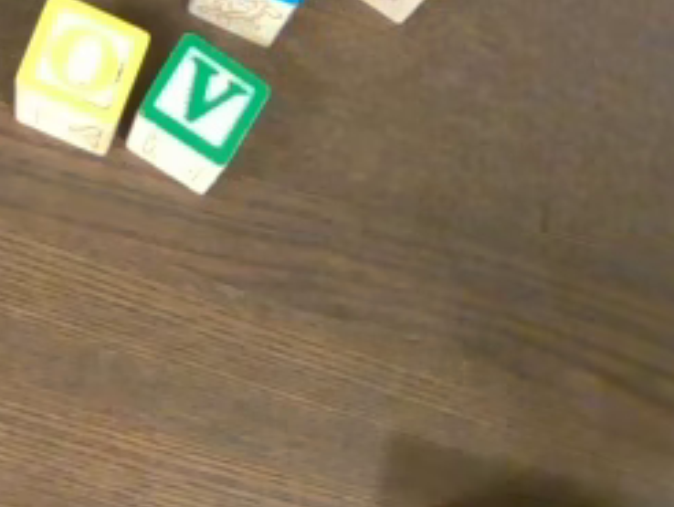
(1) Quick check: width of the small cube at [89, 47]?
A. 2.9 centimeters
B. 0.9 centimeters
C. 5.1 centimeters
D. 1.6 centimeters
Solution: A.
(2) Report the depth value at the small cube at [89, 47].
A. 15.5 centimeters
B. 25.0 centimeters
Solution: B.
